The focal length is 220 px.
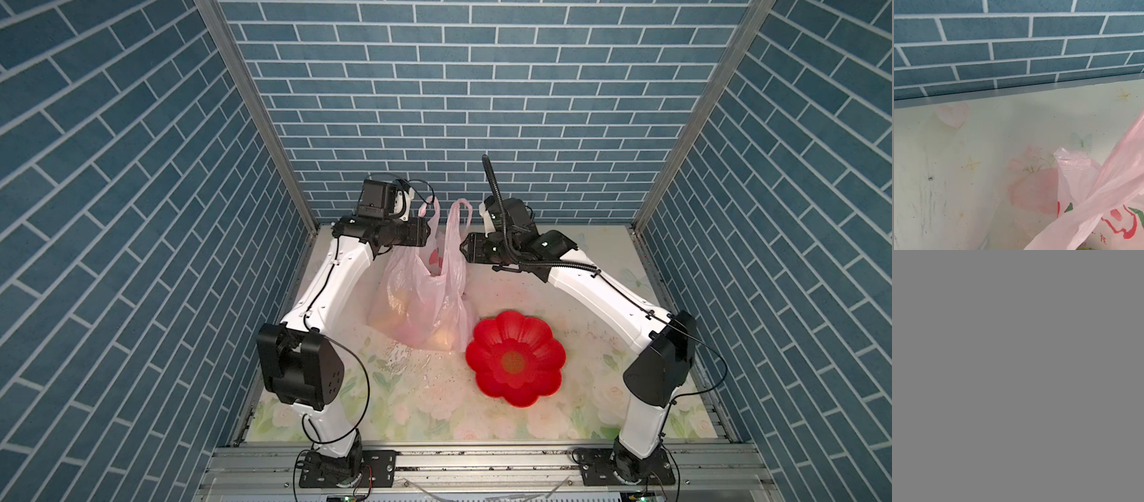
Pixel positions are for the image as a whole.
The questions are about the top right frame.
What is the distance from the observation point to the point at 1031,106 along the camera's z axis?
0.44 meters

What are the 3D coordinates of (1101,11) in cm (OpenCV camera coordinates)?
(13.4, -16.9, 36.5)

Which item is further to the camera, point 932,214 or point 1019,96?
point 1019,96

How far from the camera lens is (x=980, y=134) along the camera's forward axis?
0.41 meters

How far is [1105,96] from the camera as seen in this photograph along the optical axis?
0.46 m

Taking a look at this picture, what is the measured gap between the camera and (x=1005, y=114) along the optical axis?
0.43 m

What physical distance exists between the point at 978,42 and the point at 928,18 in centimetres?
6.8

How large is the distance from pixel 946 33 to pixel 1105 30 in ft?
0.84

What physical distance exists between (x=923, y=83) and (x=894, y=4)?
135 mm

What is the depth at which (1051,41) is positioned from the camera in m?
0.40

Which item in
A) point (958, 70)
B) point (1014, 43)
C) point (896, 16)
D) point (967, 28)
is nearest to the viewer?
point (896, 16)

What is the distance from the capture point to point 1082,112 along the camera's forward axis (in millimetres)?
436

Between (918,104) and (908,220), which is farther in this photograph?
(918,104)

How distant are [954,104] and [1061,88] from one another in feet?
0.66

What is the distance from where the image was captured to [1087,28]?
1.273 feet

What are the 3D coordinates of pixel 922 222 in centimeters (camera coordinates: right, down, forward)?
(-13.7, 13.4, 35.1)

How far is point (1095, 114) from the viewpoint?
0.43 metres
